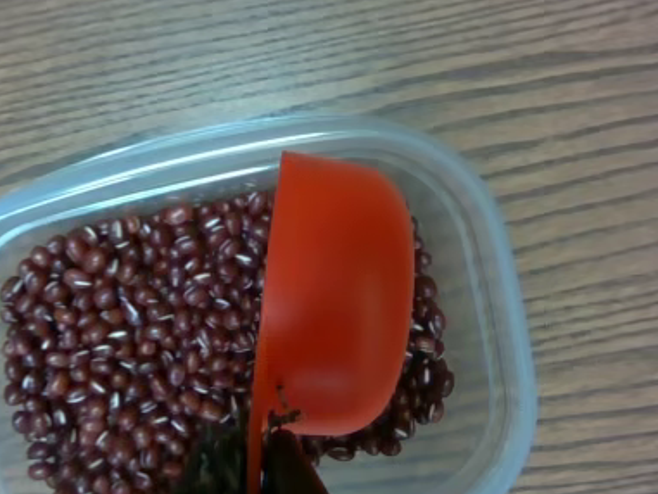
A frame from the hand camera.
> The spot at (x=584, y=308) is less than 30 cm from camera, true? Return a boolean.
True
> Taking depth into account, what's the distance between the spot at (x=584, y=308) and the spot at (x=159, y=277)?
About 16.0 cm
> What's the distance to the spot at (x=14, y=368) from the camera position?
About 15.7 cm
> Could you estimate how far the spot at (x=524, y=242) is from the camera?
About 22.2 cm
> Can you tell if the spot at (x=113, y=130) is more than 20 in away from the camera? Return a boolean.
False
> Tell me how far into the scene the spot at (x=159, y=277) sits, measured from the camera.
About 16.8 cm
